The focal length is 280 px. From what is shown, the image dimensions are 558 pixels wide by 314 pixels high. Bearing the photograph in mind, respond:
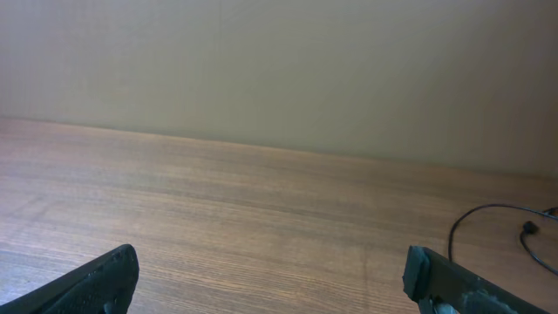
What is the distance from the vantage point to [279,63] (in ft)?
1.88

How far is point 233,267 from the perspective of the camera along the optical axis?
329mm

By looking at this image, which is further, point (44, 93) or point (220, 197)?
point (44, 93)

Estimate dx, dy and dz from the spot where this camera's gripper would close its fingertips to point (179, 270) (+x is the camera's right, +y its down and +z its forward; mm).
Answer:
(-110, 95, 225)

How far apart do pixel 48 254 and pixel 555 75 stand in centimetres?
83.9

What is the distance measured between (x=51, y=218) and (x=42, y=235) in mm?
33

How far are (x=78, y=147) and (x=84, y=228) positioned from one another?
0.29 meters

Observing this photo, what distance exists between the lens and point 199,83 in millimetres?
618

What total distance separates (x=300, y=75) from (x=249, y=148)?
0.622 ft

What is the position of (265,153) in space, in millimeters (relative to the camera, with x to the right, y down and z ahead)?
(-23, -5, 607)

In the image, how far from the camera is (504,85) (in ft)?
1.73

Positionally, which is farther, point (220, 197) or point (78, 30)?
point (78, 30)

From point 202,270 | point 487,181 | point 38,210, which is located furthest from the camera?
point 487,181

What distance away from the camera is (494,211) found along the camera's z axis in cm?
45.6

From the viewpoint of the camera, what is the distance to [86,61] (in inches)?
25.08

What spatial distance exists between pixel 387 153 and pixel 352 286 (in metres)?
0.38

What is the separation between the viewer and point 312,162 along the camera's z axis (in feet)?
1.90

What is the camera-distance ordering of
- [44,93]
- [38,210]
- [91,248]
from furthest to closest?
[44,93] → [38,210] → [91,248]

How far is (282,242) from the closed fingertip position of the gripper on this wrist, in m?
0.29

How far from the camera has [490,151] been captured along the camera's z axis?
0.58 m

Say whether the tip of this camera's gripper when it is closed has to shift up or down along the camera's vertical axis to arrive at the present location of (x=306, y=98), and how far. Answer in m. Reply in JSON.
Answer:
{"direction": "up", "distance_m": 0.157}

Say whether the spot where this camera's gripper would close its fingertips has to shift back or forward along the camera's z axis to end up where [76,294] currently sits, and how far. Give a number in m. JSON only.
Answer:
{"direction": "back", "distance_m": 0.029}

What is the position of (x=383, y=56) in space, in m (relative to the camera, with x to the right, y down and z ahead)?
(0.205, -0.192, 0.540)

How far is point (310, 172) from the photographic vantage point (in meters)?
0.55

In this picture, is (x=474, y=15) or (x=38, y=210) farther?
(x=474, y=15)

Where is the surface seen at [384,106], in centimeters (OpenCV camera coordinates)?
(22.1, -10.1, 57.8)

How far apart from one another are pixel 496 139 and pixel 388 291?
45.7 cm
